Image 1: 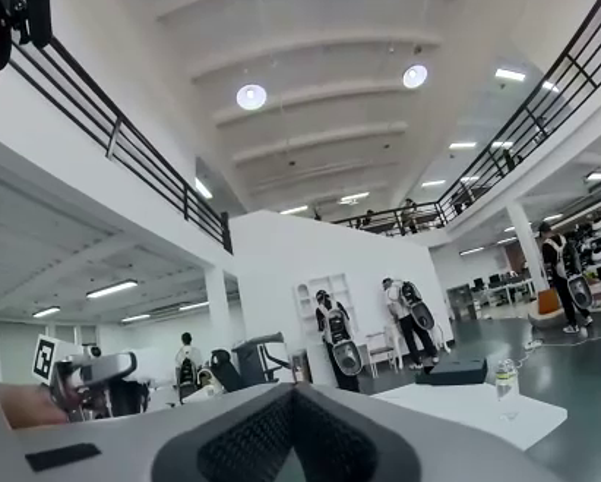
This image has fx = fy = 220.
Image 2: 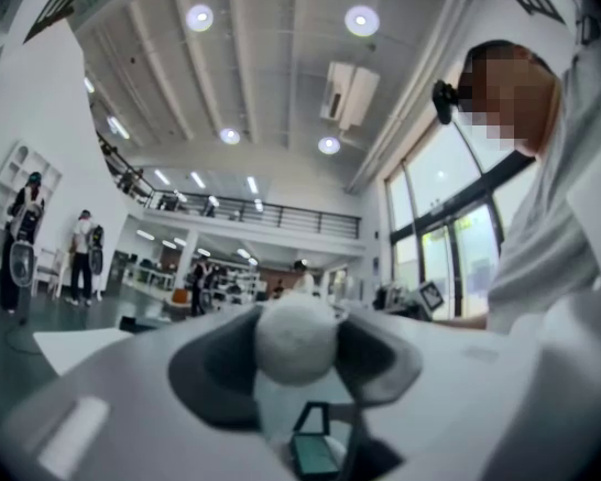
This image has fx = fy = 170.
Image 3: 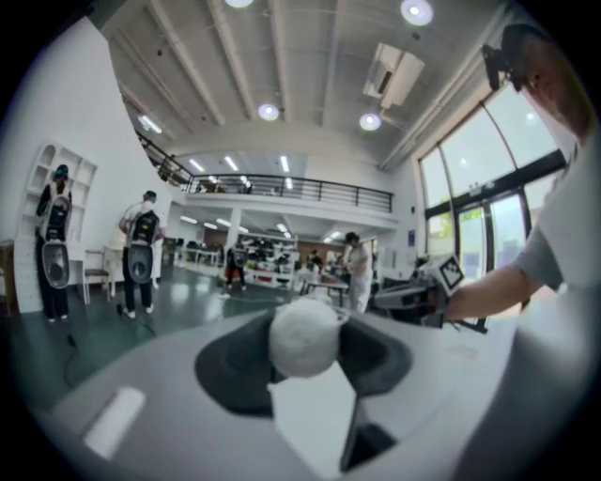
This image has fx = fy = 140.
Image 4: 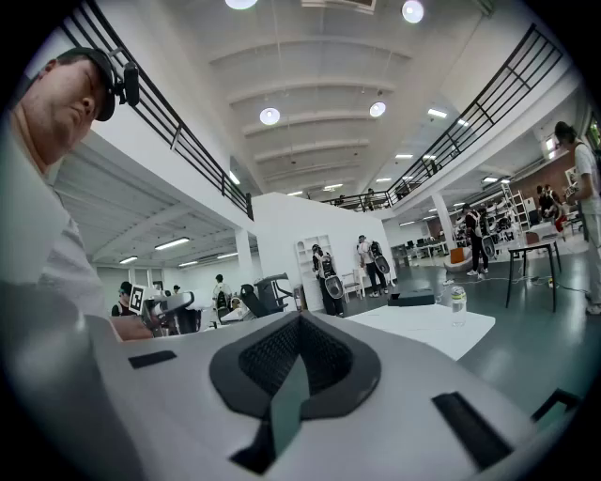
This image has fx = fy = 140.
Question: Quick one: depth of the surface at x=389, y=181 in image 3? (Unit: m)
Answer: 4.44

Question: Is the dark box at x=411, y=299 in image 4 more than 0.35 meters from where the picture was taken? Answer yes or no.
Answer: yes

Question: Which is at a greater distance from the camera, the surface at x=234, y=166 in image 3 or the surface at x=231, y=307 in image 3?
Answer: surface at x=234, y=166 in image 3

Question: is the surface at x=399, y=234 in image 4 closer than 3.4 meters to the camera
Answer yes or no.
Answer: no

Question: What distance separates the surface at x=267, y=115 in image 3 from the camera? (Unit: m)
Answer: 3.06

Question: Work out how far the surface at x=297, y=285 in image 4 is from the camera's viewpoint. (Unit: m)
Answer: 3.74

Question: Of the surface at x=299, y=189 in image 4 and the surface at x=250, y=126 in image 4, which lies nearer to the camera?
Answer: surface at x=250, y=126 in image 4

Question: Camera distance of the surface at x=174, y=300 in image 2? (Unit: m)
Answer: 3.54

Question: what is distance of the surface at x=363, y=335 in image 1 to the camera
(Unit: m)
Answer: 3.62

